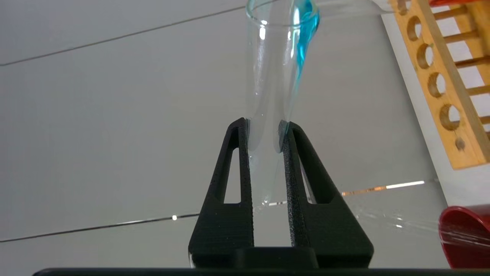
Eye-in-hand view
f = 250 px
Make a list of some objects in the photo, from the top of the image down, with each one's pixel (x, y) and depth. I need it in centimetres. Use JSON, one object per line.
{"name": "wooden test tube rack", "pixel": [466, 142], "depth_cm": 19.1}
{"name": "red cup", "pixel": [464, 232], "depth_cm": 23.1}

